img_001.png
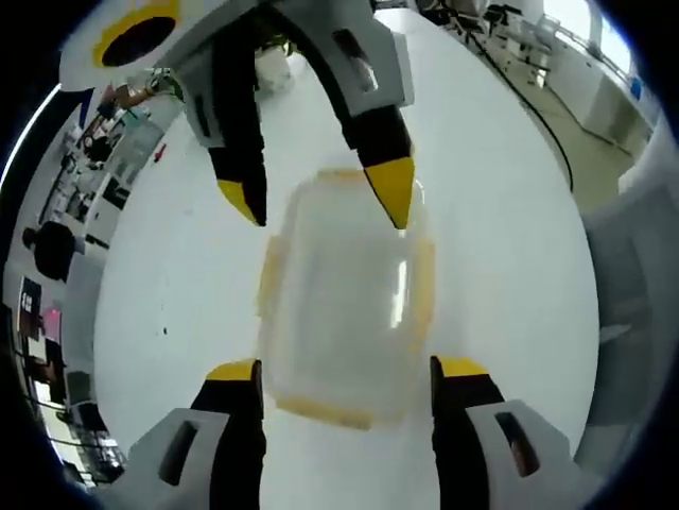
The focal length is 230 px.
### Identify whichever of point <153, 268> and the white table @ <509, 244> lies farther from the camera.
Point <153, 268>.

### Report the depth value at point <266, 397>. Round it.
0.19 meters.

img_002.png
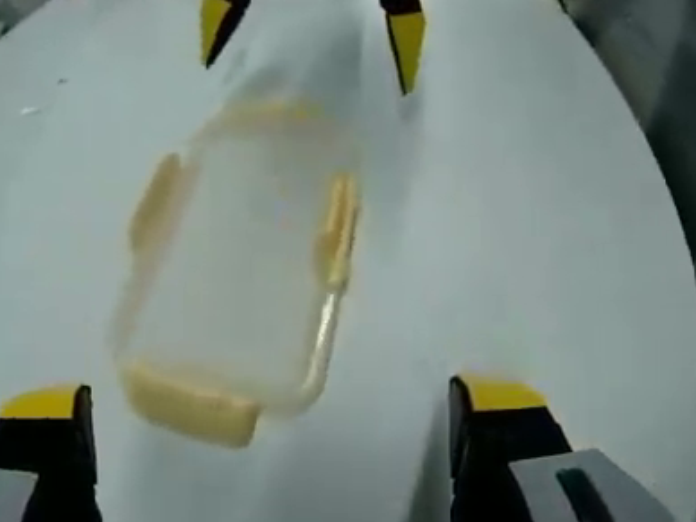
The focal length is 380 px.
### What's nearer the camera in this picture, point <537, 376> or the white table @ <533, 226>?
Point <537, 376>.

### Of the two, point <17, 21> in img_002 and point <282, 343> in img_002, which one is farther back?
Point <17, 21> in img_002.

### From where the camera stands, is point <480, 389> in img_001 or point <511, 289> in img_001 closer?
Point <480, 389> in img_001.

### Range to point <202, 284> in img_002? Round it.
0.18 meters.

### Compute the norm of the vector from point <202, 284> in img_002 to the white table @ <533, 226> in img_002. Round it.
0.18 meters.

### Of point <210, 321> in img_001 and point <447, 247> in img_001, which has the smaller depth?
Point <447, 247> in img_001.

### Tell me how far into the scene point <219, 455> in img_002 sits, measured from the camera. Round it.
0.14 meters.

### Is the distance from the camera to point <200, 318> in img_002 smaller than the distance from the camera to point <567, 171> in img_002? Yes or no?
Yes.

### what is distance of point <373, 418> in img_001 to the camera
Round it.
0.16 meters.

